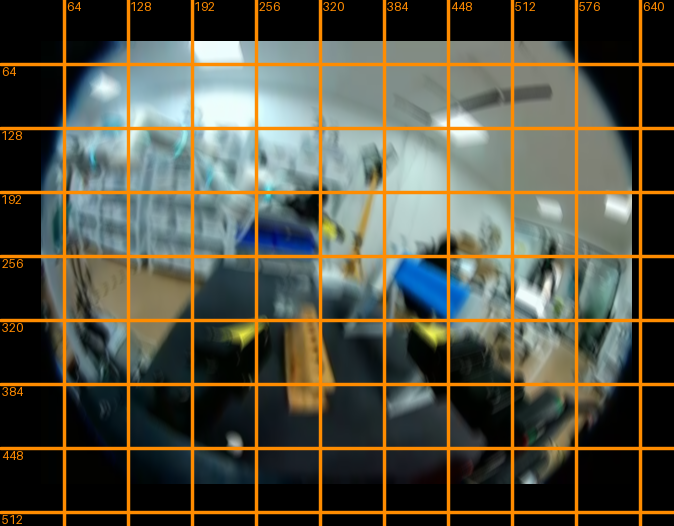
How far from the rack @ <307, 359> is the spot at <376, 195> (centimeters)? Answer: 263
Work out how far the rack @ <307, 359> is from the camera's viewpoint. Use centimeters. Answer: 30
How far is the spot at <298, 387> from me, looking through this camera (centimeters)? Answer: 30
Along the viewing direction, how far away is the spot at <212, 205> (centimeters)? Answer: 203
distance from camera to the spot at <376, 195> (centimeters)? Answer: 264
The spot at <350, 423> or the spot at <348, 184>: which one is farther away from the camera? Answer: spot at <348, 184>
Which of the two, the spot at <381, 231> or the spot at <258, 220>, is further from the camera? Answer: spot at <381, 231>
